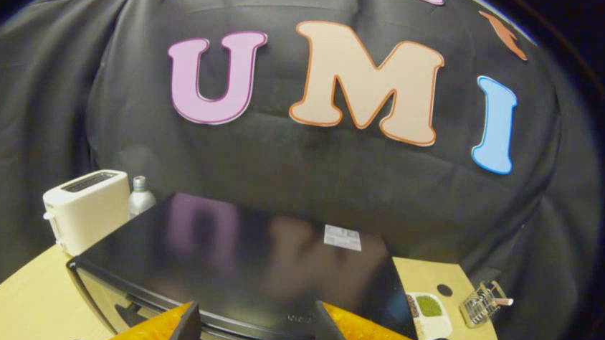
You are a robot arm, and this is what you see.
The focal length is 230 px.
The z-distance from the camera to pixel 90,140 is 22 in.
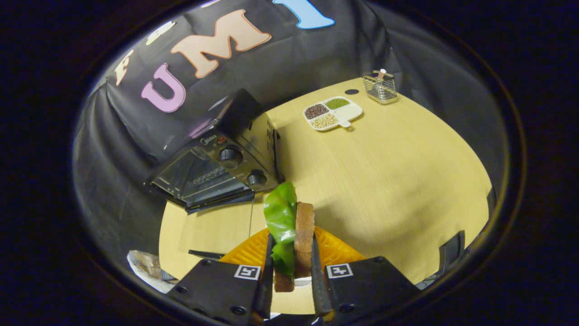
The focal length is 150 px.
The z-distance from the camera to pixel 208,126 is 7 in.
